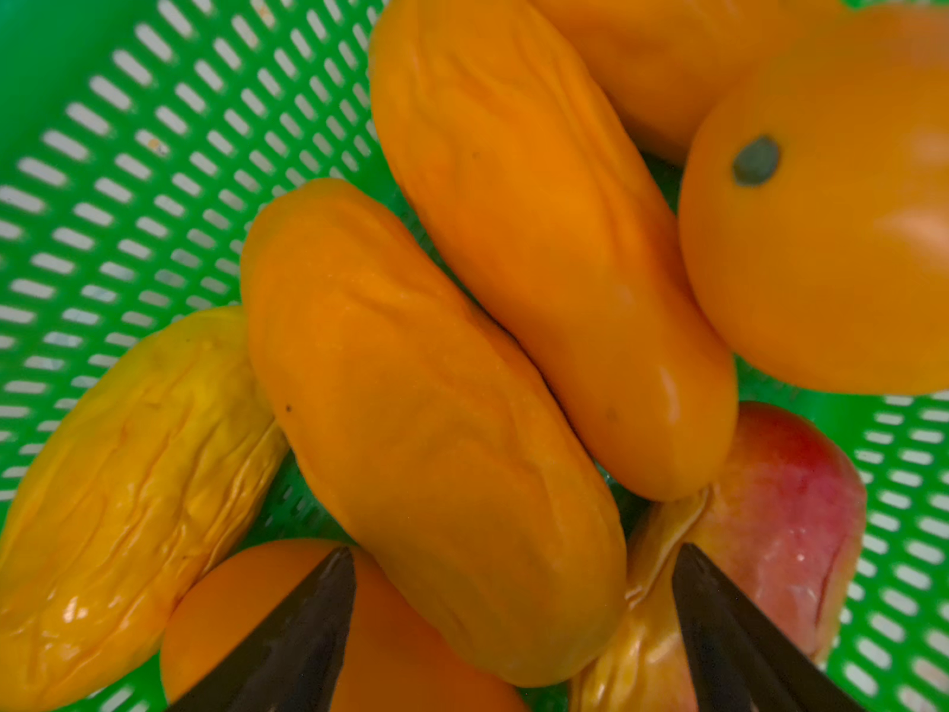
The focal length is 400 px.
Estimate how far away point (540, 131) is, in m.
0.100
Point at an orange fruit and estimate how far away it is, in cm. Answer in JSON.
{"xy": [403, 671], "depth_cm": 9.5}
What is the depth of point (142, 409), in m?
0.109
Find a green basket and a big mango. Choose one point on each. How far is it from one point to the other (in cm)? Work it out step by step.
Green basket: at (146, 117), depth: about 9.8 cm
Big mango: at (446, 463), depth: about 9.2 cm
Offset across the image: about 10.8 cm
Depth offset = 9.8 - 9.2 = 0.6 cm
Total distance = sqrt(offset across the image^2 + depth offset^2) = sqrt(10.8^2 + 0.6^2) = 10.8 cm
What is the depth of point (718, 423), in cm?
10.1
